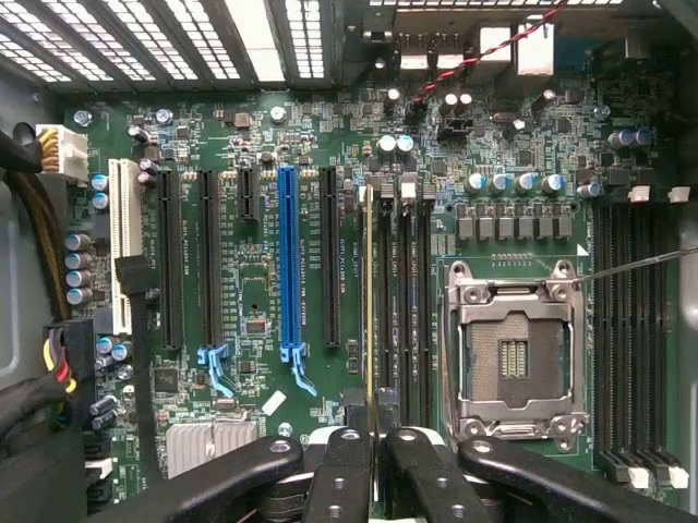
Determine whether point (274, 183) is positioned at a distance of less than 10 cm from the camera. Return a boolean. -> false
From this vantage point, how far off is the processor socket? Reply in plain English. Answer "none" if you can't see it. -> About 22.6 cm.
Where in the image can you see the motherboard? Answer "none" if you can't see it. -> (252, 316)
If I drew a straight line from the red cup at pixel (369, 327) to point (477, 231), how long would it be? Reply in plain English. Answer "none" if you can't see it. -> none
